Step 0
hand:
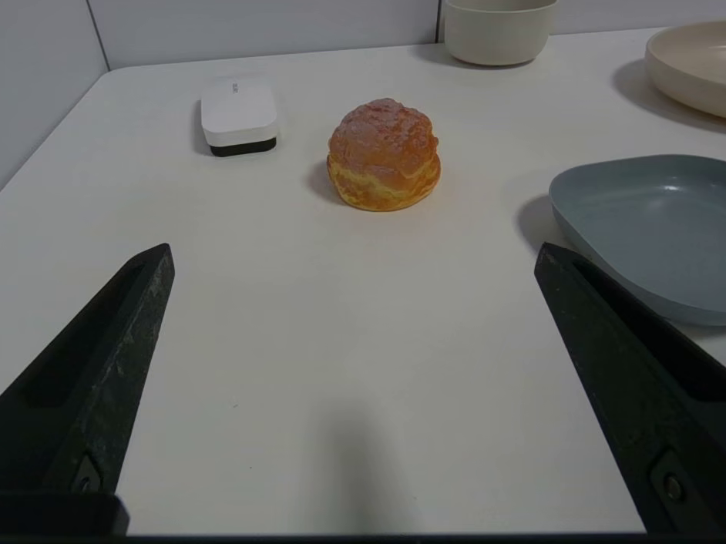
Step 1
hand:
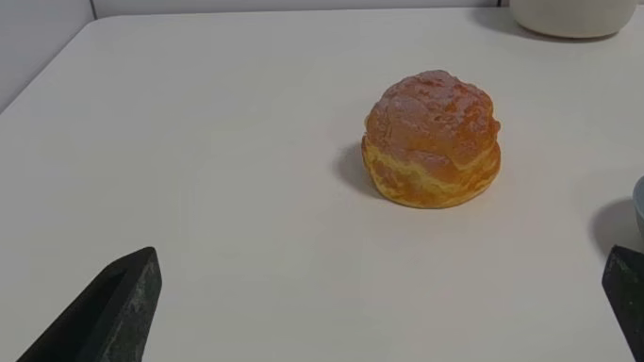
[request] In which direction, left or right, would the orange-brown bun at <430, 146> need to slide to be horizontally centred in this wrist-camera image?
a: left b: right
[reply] a
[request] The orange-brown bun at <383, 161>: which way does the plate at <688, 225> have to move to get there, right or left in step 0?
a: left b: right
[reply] a
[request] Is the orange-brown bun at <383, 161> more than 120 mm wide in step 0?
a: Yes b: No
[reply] b
